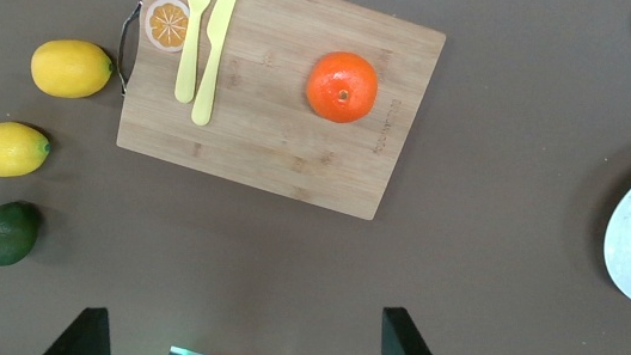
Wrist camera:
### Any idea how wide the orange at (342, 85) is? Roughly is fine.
72 millimetres.

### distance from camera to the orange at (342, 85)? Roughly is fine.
464 millimetres.

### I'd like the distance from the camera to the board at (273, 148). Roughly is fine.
553 millimetres.

